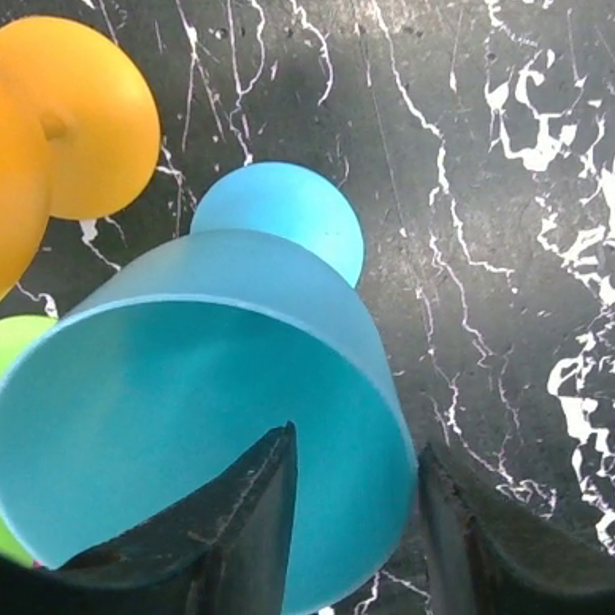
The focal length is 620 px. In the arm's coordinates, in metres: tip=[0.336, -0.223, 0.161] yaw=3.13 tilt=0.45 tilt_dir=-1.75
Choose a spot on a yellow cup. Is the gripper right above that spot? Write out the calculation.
Yellow cup: at (30, 126)
Spot straight below the gripper: (350, 402)
Gap right in the image ≈ -0.075 m
Gap up in the image ≈ 0.071 m
Image right, in the arm's axes = (cos(yaw), sin(yaw)) = (cos(3.13), sin(3.13)) = (-1.000, 0.012)
Image up, in the arm's axes = (-sin(yaw), cos(yaw)) = (-0.012, -1.000)
Move = gap right * image right + gap up * image up = -0.075 * (-1.000, 0.012) + 0.071 * (-0.012, -1.000) = (0.074, -0.072) m
New position = tip + move = (0.336, -0.223) + (0.074, -0.072) = (0.410, -0.295) m
Distance to move = sqrt(0.074^2 + (-0.072)^2) = 0.103 m
Lined up (within 0.02 m)? 0.103 >= 0.02, so no
